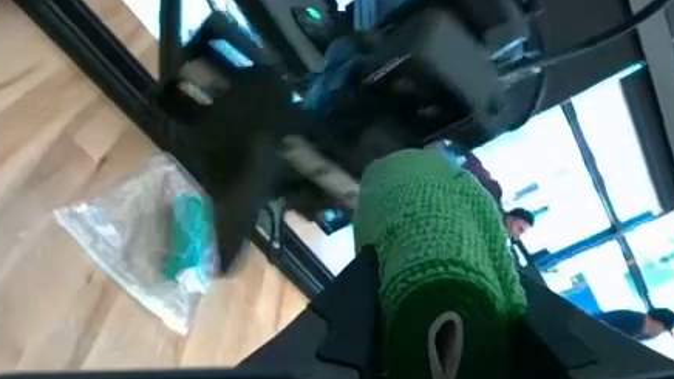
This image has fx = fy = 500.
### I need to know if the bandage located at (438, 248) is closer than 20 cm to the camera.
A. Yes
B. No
A.

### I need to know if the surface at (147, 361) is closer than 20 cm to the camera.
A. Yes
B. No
B.

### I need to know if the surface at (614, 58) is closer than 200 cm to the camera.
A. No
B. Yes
A.

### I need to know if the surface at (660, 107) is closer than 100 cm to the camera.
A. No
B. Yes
A.

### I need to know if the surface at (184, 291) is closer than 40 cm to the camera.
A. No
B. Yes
A.

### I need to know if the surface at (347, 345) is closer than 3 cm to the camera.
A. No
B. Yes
A.

